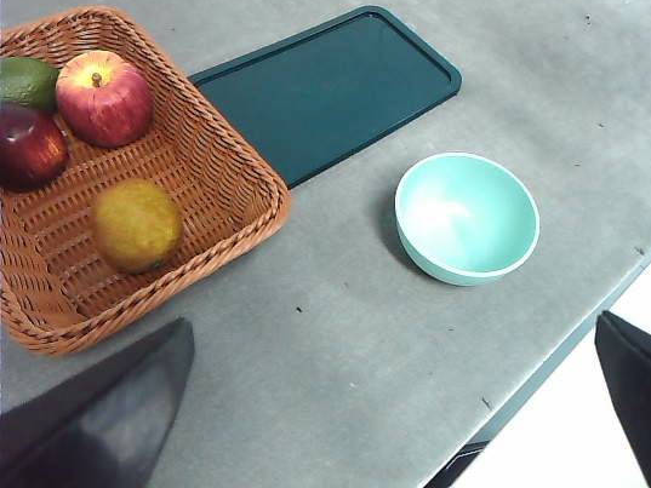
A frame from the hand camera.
Prompt: Can you estimate how wide the red apple @ (103, 95) actually is? Tell me briefly.
Response: The red apple @ (103, 95): about 6.7 centimetres.

